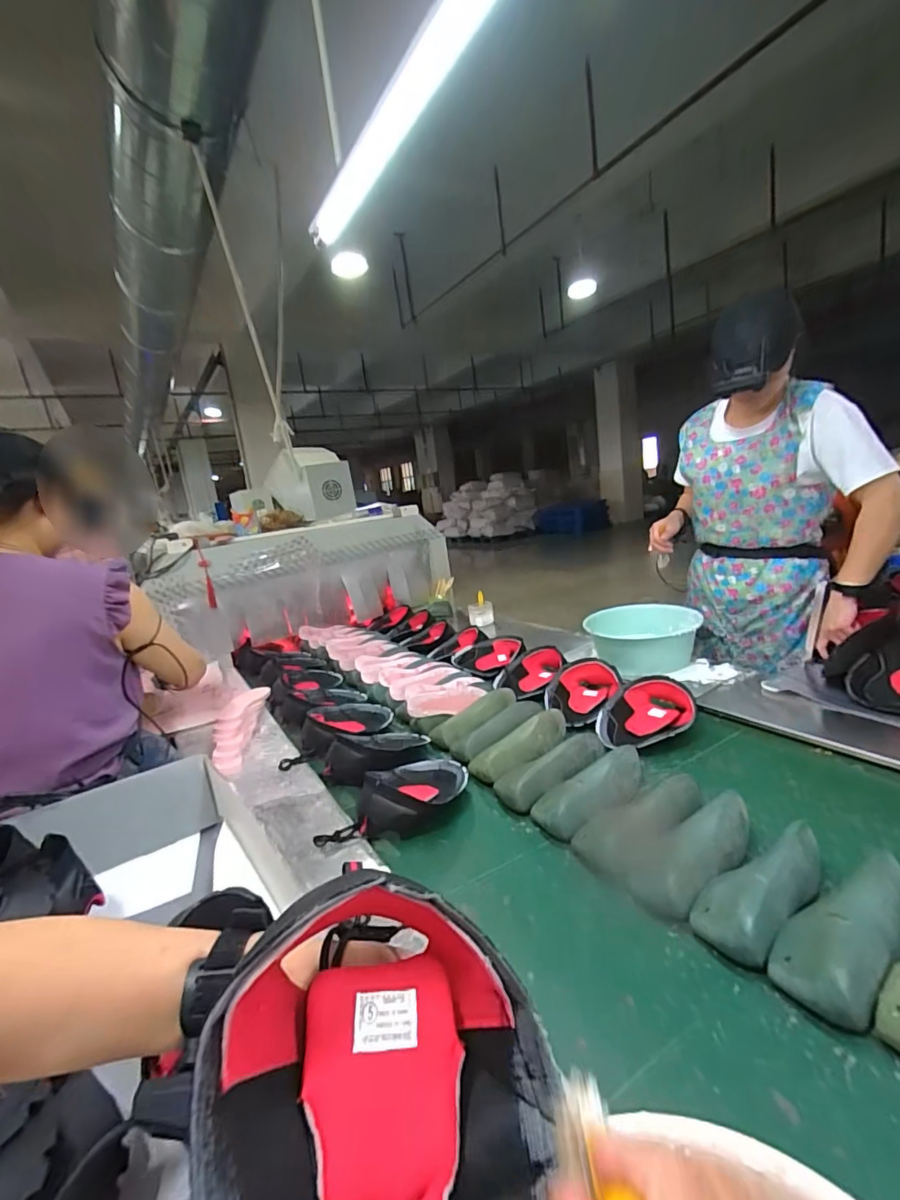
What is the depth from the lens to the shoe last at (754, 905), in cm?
65.0
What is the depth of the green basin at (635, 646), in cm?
147.0
